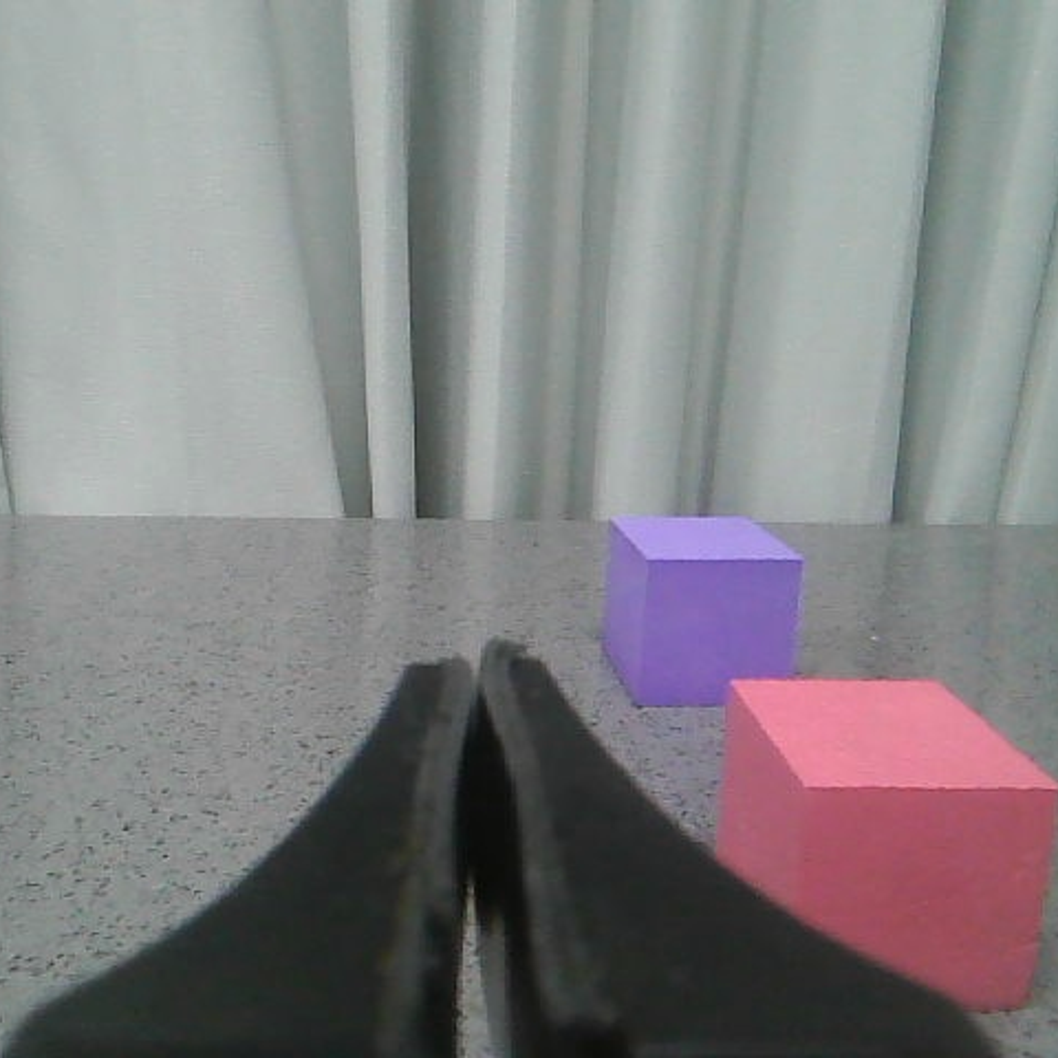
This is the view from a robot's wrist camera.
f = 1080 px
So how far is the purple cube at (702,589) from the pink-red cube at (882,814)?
Around 16.7 cm.
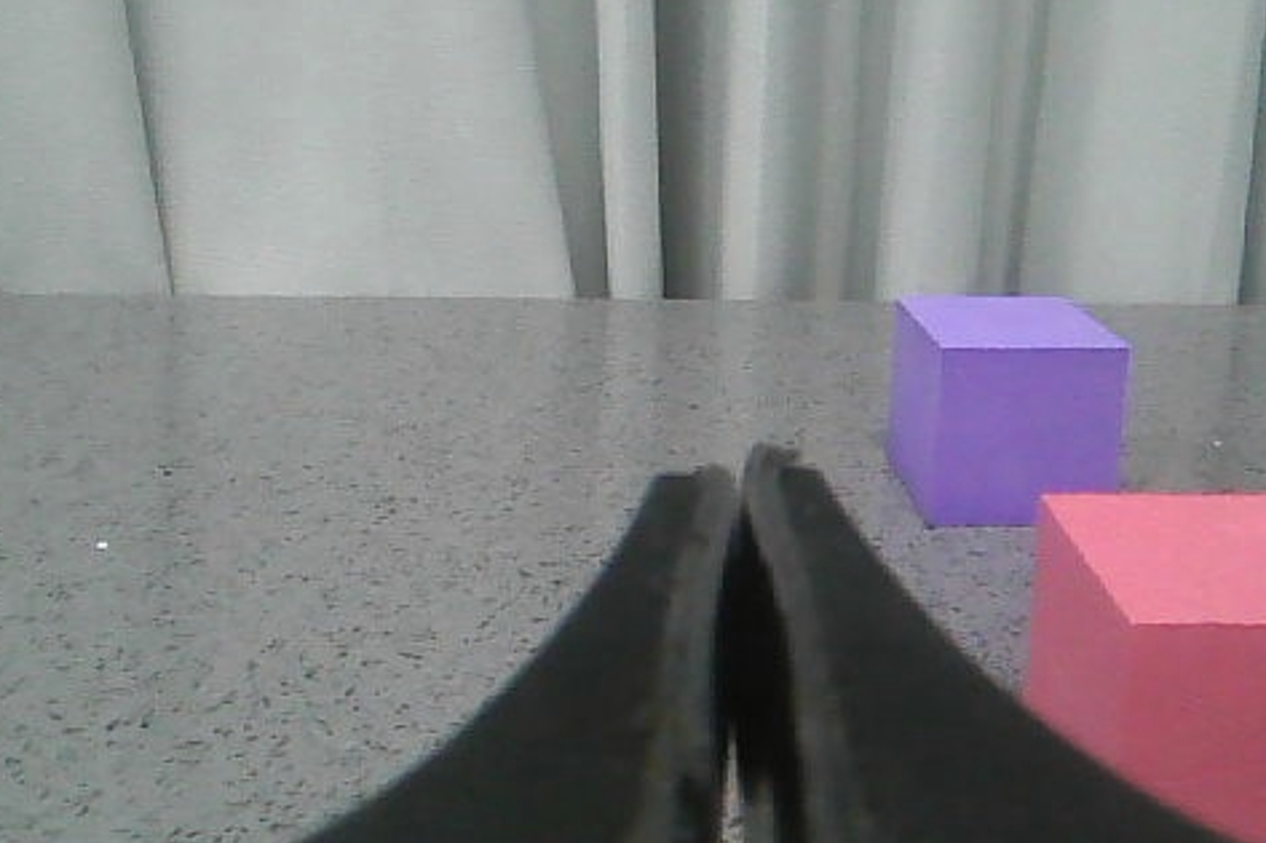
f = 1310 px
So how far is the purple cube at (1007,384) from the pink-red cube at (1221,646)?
Around 16.7 cm.
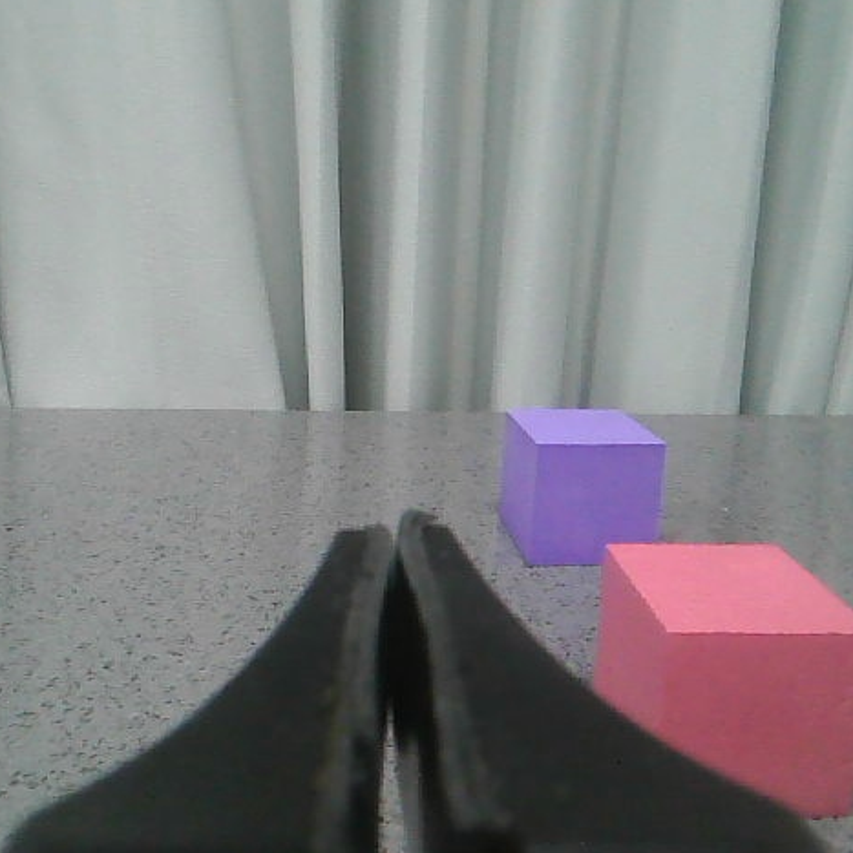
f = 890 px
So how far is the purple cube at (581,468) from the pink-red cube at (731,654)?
Around 16.7 cm.
